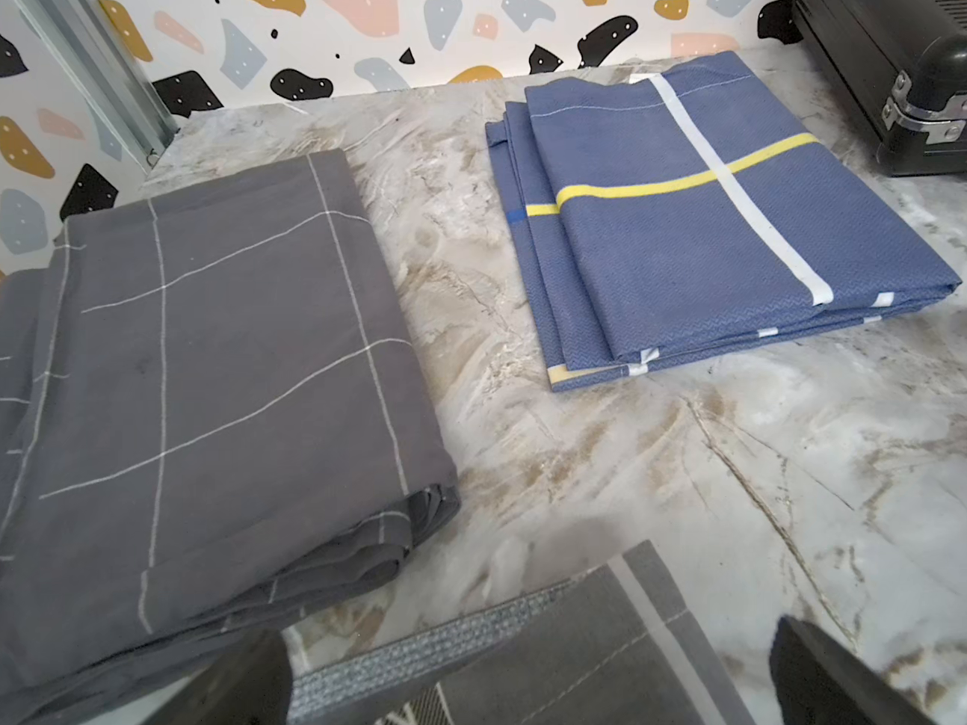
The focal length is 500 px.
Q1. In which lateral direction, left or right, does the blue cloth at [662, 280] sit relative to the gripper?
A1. Right

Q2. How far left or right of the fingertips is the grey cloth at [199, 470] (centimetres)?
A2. Left by 11.9 cm

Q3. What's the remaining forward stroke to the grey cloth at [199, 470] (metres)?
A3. 0.081 m

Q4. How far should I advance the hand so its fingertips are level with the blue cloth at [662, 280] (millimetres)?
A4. 149 mm

